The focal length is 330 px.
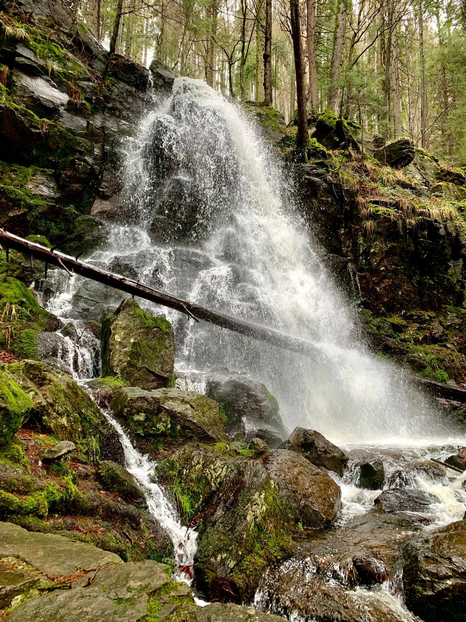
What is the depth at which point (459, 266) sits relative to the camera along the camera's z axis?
1223 cm

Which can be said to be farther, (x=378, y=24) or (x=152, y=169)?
(x=378, y=24)

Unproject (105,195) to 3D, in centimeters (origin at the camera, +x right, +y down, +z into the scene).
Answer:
(-473, -428, 1226)

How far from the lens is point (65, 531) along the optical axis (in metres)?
2.28

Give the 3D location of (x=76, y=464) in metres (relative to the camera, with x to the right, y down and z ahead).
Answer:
(-1.53, 1.49, 3.24)

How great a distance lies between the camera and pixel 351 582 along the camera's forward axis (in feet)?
9.95

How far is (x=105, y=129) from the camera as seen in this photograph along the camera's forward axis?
1300cm

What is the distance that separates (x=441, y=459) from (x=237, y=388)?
4.29m

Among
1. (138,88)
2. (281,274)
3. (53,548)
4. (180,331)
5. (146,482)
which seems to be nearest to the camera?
(53,548)

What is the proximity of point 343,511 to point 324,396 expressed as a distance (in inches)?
187

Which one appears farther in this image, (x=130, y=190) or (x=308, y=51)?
(x=308, y=51)

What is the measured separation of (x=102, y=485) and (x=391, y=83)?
22.6m

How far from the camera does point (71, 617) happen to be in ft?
4.29

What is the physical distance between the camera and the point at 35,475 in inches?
101

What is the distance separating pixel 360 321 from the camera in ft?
38.9

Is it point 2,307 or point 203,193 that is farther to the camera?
point 203,193

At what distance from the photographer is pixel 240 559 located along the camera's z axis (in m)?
3.11

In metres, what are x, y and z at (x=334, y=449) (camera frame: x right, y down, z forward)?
(1.80, 2.45, 5.86)

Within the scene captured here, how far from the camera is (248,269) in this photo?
11.8 meters

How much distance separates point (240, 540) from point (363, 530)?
1756mm

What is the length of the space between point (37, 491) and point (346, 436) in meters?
7.76

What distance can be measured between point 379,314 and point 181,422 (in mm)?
9594

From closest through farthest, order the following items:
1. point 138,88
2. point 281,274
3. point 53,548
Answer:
point 53,548, point 281,274, point 138,88
